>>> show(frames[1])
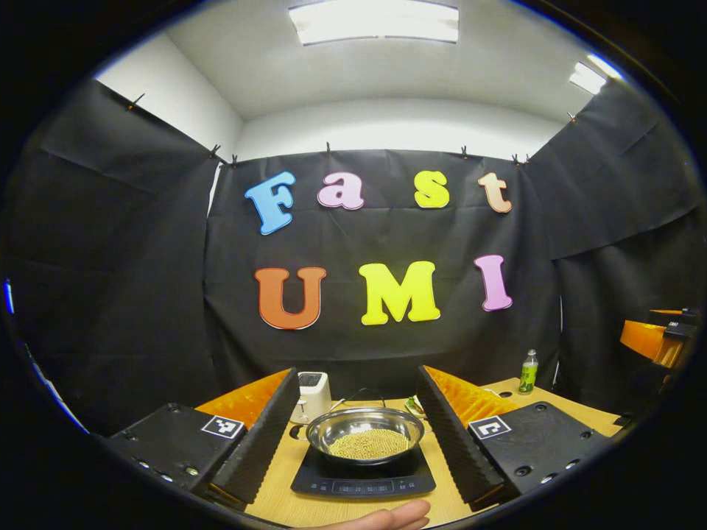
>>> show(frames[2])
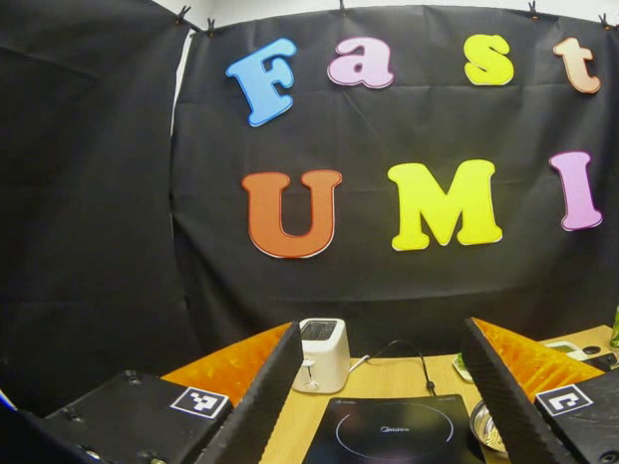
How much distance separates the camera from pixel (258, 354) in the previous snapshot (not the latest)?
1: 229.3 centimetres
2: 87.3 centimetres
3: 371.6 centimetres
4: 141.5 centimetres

2

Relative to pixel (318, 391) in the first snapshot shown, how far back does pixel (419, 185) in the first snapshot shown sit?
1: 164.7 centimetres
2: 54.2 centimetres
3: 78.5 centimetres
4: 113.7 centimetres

2

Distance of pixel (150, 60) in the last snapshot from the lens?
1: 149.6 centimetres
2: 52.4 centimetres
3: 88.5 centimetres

3

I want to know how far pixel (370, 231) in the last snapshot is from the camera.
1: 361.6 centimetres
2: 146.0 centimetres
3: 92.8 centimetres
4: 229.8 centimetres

3

